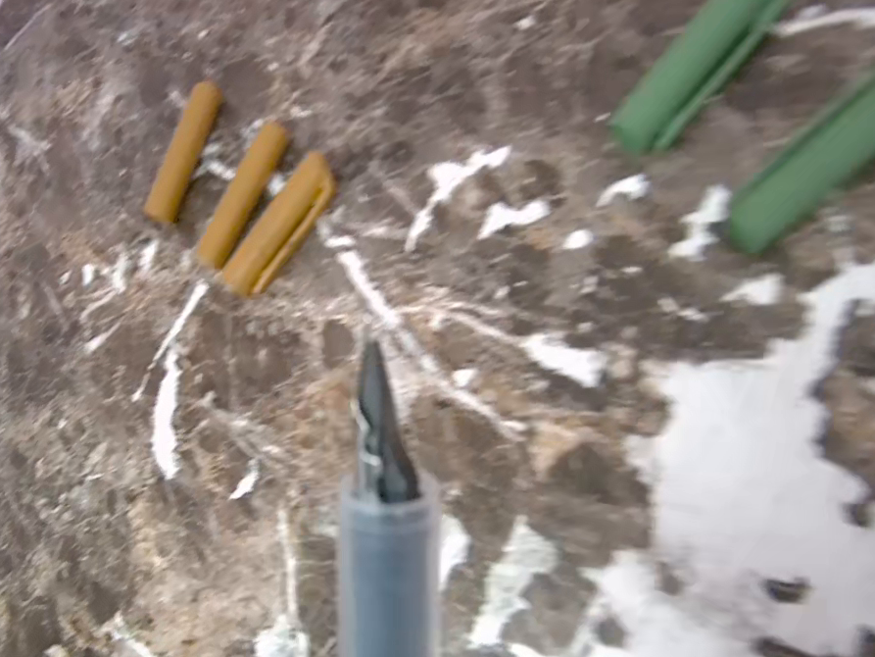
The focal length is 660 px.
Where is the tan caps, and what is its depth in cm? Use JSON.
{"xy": [241, 199], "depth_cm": 26.0}
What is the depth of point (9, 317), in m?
0.340
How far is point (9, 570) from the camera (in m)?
0.300
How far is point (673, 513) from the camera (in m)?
0.173
